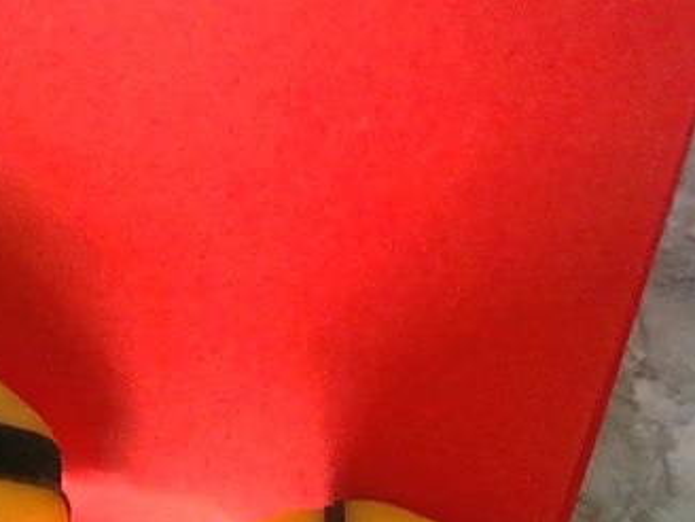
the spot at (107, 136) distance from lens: 9 centimeters
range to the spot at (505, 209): 8 centimeters
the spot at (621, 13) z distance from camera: 7 centimeters
